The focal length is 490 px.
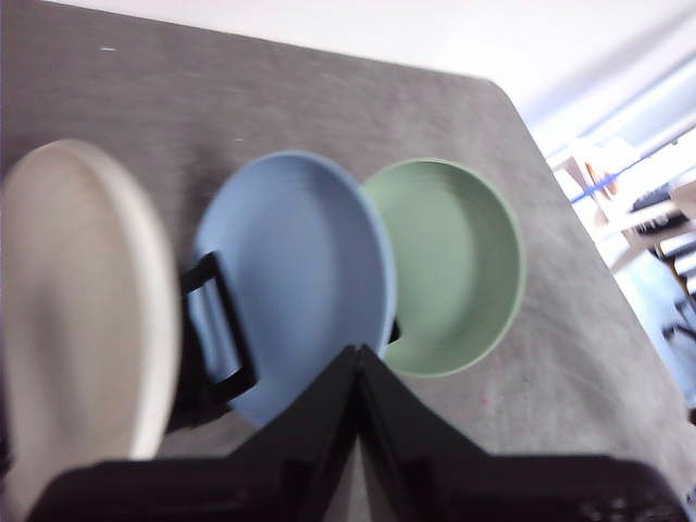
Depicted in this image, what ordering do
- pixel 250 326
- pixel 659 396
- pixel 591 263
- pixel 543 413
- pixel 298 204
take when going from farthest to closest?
pixel 591 263, pixel 659 396, pixel 543 413, pixel 250 326, pixel 298 204

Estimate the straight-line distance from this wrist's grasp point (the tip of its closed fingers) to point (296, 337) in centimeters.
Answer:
25.7

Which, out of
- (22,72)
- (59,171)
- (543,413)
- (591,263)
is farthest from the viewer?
(591,263)

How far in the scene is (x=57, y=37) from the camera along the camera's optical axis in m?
0.483

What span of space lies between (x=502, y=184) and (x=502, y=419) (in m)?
0.408

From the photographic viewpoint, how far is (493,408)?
57.1 cm

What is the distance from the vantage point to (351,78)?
0.728 metres

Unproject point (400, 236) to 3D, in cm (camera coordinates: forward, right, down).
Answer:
(47.2, 4.3, -2.4)

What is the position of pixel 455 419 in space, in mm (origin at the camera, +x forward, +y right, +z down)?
(533, 107, 170)

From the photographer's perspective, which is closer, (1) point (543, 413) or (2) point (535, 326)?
(1) point (543, 413)

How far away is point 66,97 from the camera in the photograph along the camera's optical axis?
45.8 cm

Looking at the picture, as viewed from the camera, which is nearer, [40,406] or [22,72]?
[40,406]

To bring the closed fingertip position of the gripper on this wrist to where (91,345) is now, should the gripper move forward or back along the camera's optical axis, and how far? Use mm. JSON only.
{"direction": "forward", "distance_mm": 155}

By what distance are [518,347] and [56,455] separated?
20.89 inches

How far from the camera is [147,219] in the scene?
0.221m

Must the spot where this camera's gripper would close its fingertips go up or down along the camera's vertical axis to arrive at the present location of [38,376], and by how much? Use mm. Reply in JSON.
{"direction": "down", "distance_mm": 41}

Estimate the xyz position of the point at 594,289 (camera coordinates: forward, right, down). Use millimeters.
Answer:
(826, 396, 47)

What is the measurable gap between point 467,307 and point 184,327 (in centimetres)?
23.6

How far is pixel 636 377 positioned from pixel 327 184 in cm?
66.2

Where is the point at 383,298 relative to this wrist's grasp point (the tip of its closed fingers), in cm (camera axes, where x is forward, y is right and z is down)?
(19.6, 1.7, -0.6)

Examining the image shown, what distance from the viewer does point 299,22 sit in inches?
26.04

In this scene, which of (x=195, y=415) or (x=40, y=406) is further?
(x=195, y=415)

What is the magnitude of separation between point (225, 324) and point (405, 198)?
207 millimetres

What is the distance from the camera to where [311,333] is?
14.41 inches

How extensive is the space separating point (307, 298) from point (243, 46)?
41.1cm

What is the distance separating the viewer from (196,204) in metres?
0.482

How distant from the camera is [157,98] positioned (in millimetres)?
515
